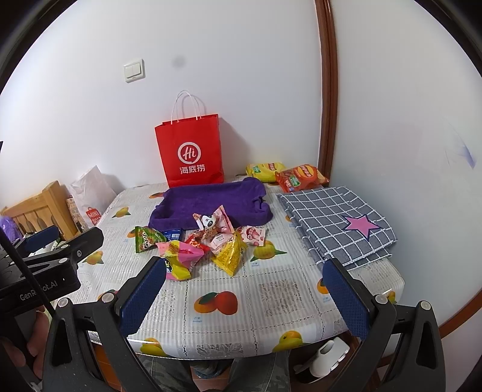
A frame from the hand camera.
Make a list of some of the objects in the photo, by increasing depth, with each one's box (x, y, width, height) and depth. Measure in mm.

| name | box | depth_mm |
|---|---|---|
| pink yellow snack bag | [156, 240, 48, 40] | 345 |
| yellow snack packet | [211, 232, 36, 45] | 371 |
| green snack packet | [135, 226, 32, 27] | 422 |
| pink panda snack packet | [193, 205, 42, 49] | 434 |
| blue snack packet | [162, 229, 20, 12] | 467 |
| gray checkered cloth | [277, 187, 119, 83] | 486 |
| white plastic bag | [68, 166, 49, 62] | 601 |
| purple towel | [149, 177, 124, 54] | 608 |
| red paper bag | [155, 90, 69, 98] | 615 |
| orange chip bag | [275, 164, 53, 28] | 651 |
| yellow snack packet | [246, 162, 40, 20] | 712 |

